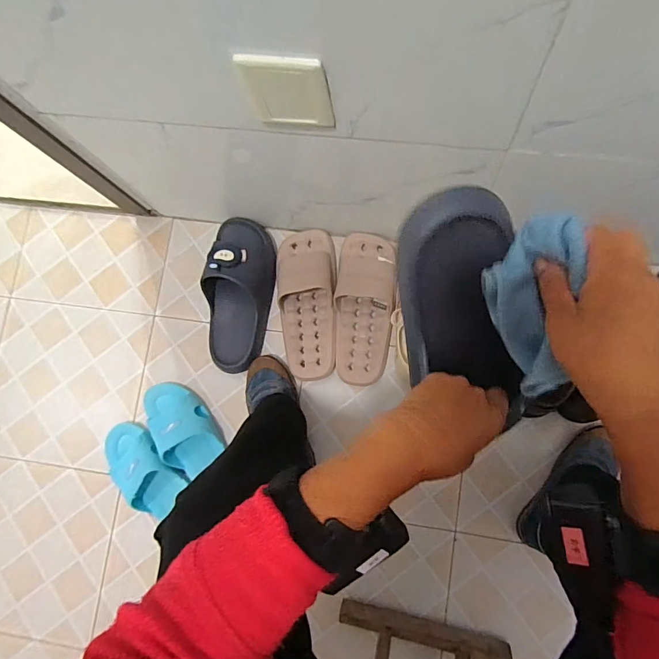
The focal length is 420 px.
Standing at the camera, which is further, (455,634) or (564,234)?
(455,634)

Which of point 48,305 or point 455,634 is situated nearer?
point 455,634

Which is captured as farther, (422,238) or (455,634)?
(455,634)

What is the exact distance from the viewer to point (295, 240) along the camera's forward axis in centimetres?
80.5

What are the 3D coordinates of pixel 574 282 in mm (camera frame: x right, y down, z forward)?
(160, -31, 260)

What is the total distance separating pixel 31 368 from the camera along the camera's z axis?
882mm

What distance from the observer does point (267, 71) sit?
16.96 inches

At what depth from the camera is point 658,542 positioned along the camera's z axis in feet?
0.673

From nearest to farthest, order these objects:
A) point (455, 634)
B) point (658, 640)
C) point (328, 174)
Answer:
1. point (658, 640)
2. point (455, 634)
3. point (328, 174)

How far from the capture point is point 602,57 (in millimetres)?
670

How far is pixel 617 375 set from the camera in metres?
0.219

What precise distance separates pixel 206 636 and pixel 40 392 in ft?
2.648

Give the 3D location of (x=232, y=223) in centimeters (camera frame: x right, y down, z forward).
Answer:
(-17.4, -19.3, 80.5)

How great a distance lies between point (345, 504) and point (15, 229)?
99.4cm

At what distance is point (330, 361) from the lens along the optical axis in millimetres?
753

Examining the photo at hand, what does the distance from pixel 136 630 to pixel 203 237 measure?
28.68 inches

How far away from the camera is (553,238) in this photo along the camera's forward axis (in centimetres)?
27.0

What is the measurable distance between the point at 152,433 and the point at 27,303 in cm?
40.6

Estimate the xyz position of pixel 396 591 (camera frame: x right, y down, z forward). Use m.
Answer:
(0.116, 0.449, 0.673)

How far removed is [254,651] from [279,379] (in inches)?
19.90

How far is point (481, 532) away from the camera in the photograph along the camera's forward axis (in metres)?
0.668

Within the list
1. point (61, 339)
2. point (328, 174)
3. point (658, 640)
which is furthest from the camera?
point (61, 339)

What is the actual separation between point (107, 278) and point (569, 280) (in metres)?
0.857
